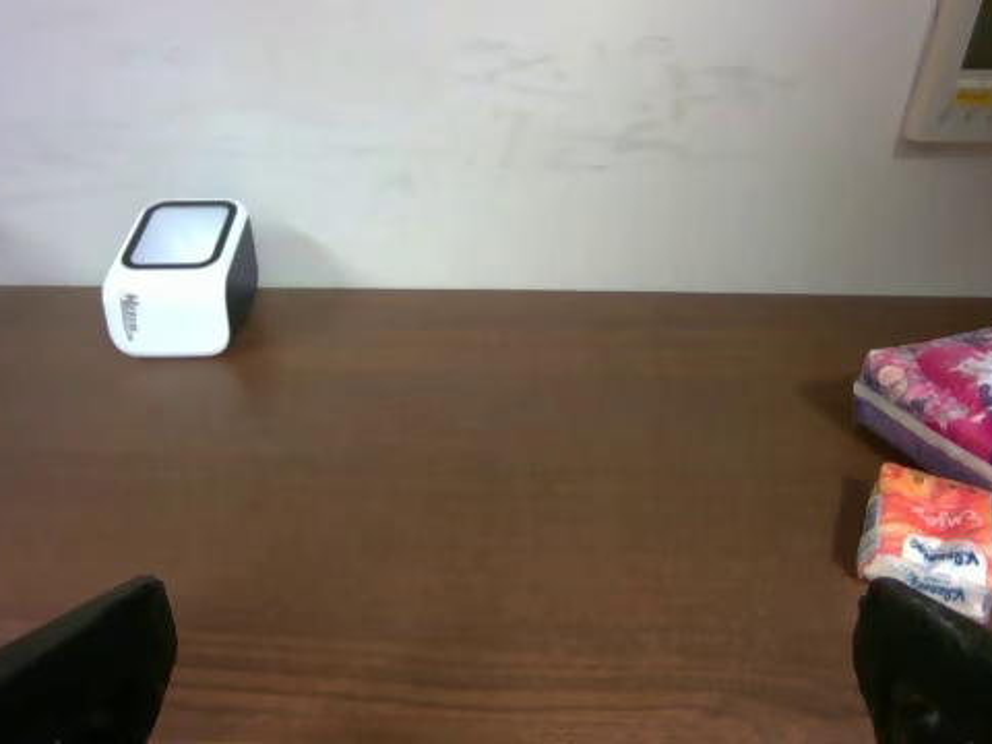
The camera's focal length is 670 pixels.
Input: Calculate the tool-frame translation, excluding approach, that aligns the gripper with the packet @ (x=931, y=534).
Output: right 8.1 in; down 5.3 in
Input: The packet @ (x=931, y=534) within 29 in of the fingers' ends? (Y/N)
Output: Y
